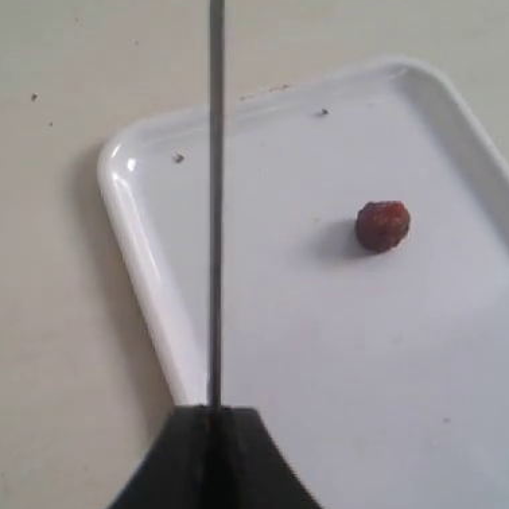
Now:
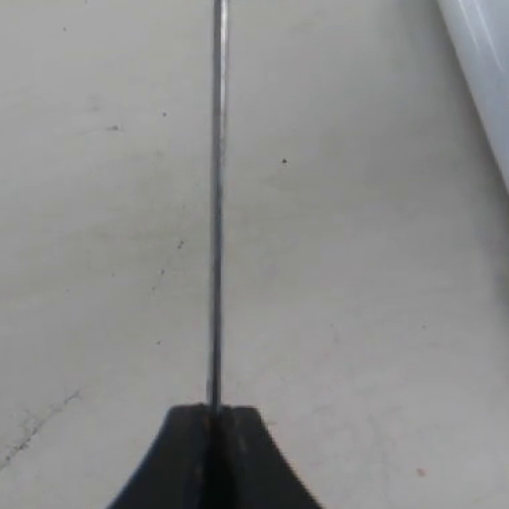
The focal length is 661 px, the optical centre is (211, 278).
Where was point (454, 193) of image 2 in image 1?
[114, 342]
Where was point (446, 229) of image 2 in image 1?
[108, 373]
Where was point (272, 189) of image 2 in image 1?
out of view
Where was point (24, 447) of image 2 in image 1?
out of view
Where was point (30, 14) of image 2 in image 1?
out of view
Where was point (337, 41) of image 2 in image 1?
[18, 218]
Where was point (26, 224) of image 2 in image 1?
out of view
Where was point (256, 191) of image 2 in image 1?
out of view
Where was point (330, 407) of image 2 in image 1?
out of view
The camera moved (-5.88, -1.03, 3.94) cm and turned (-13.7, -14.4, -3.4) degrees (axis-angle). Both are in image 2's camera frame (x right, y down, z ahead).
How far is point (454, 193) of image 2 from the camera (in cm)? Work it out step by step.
In image 1: (114, 342)
Lens distortion: small
Corrected for the turn = (114, 342) rotated by (13.7, 14.4, 3.4) degrees = (283, 182)
Disparity in x = 283 - 454 = -171 px
Pixels from centre = 283 - 211 = 72 px
Depth = (focal length × move right - pixels from centre × move ahead) / disparity = (661 × (-5.88) - 72 × 3.94) / (-171) = (-3886.68 - 283.68) / (-171) = -4170.36 / (-171) = 24.4 cm
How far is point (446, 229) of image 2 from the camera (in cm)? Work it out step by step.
In image 1: (108, 373)
Lens distortion: small
Corrected for the turn = (108, 373) rotated by (13.7, 14.4, 3.4) degrees = (275, 212)
Disparity in x = 275 - 446 = -171 px
Pixels from centre = 275 - 211 = 64 px
Depth = (focal length × move right - pixels from centre × move ahead) / disparity = (661 × (-5.88) - 64 × 3.94) / (-171) = (-3886.68 - 252.16) / (-171) = -4138.84 / (-171) = 24.2 cm
